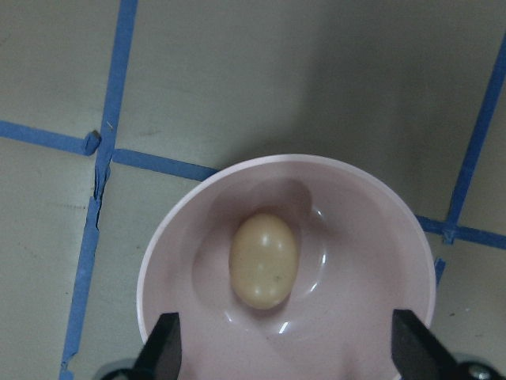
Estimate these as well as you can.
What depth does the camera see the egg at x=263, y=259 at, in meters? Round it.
0.20 meters
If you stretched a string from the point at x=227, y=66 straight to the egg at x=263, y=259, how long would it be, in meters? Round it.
0.11 meters
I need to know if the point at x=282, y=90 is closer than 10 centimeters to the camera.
Nope
